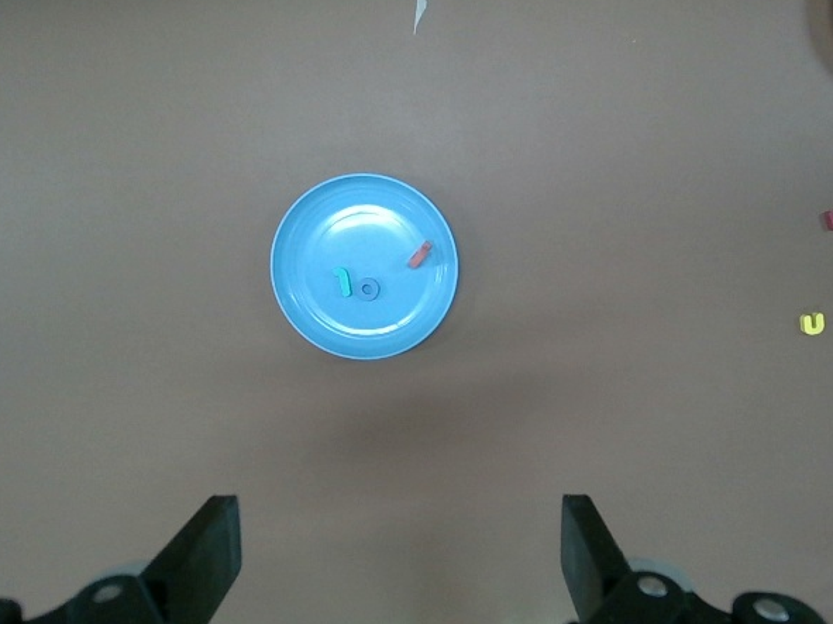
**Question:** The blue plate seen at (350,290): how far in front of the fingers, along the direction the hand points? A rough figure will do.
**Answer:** Roughly 435 millimeters.

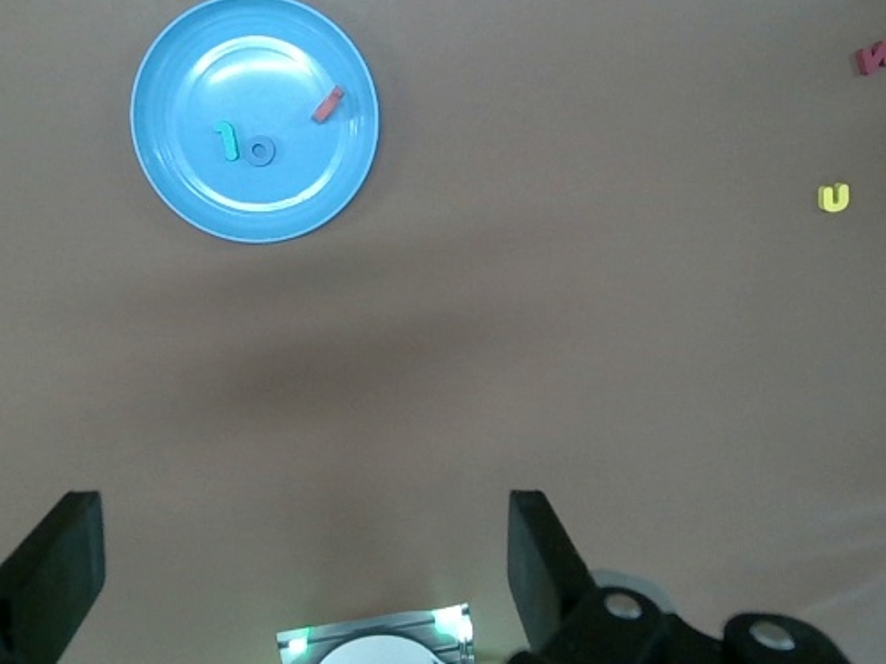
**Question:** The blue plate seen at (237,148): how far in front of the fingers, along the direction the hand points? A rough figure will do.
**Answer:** Roughly 415 millimeters.

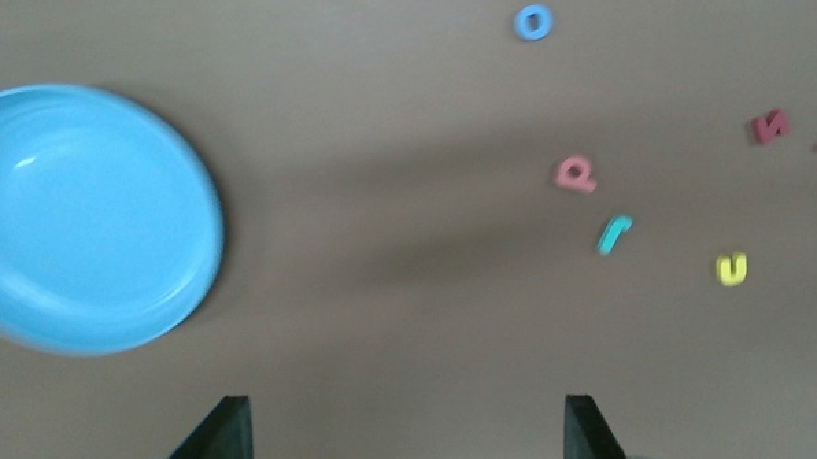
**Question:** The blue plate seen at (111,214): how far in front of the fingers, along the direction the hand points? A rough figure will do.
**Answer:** Roughly 230 millimeters.

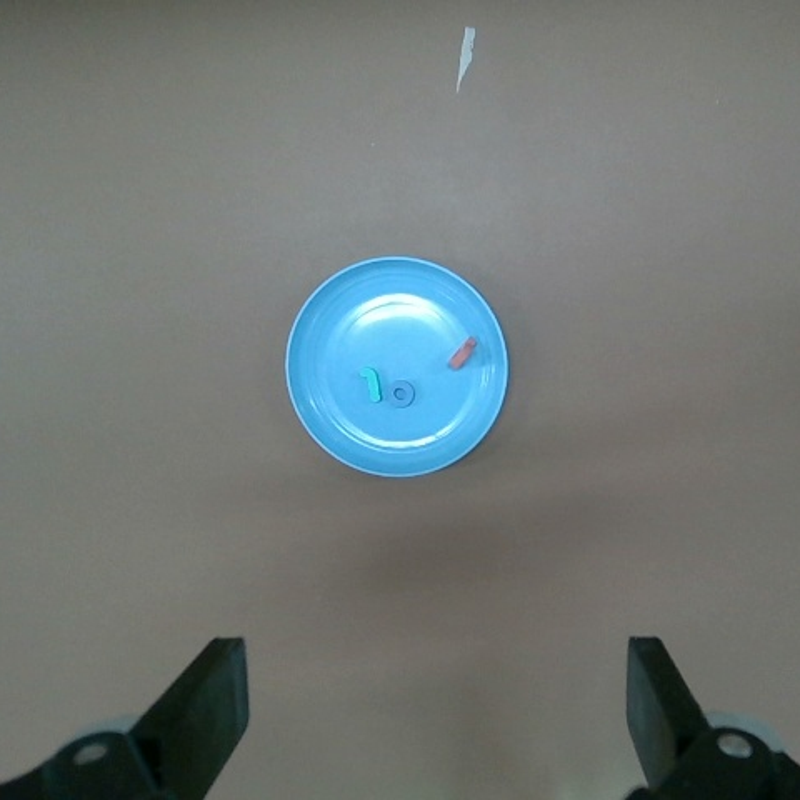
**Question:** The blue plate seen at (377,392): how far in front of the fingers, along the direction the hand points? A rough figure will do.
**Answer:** Roughly 433 millimeters.

